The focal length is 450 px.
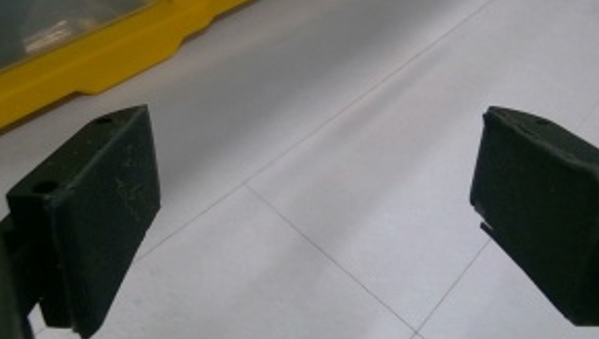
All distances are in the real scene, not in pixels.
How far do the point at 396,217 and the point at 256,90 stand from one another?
0.325ft

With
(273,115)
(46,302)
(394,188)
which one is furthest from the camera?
(273,115)

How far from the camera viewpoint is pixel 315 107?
0.23 m

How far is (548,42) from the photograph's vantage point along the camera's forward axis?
287 mm

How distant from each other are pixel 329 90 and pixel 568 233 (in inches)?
6.74

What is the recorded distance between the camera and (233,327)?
157 millimetres

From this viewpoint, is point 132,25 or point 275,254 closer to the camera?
point 275,254

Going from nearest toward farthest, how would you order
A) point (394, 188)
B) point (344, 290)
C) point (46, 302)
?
point (46, 302), point (344, 290), point (394, 188)

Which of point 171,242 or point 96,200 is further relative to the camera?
point 171,242

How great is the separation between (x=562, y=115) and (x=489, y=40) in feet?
0.22

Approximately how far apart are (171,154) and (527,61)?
21.3cm

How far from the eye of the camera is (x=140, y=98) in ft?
0.74

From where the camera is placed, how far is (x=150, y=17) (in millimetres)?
234

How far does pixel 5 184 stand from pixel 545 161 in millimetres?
200

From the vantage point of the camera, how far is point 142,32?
0.747 feet

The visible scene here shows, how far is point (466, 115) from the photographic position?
23.8 centimetres

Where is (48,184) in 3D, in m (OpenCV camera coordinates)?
(-0.043, 0.002, 0.075)

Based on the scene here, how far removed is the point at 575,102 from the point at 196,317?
22.8 cm

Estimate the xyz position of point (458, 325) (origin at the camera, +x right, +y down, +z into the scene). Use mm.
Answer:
(58, 57, 165)

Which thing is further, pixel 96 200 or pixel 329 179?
pixel 329 179

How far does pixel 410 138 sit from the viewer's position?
224 millimetres

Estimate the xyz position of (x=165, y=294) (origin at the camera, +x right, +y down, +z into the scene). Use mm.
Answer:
(-49, 46, 163)

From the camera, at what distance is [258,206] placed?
0.625 feet
